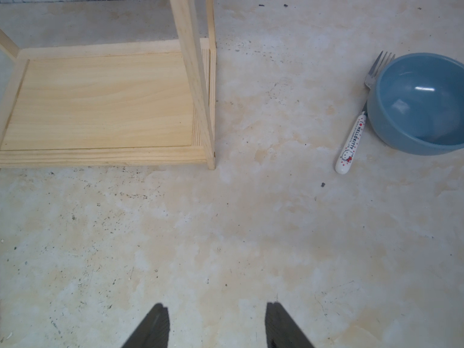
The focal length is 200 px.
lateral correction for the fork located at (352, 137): right
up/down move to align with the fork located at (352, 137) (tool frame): 3 centimetres up
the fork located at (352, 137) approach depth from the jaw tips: 19 centimetres
